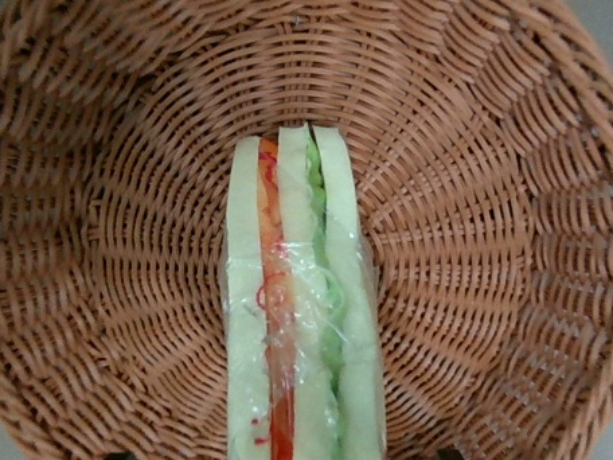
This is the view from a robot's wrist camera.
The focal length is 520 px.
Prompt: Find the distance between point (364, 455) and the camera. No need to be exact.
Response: 15 centimetres.

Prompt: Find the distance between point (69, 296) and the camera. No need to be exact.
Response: 26 centimetres.

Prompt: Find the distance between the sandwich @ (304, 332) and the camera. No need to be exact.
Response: 17 centimetres.

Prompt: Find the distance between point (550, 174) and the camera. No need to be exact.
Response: 21 centimetres.

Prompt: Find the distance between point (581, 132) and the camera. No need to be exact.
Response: 19 centimetres.

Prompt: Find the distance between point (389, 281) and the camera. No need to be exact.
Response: 24 centimetres.

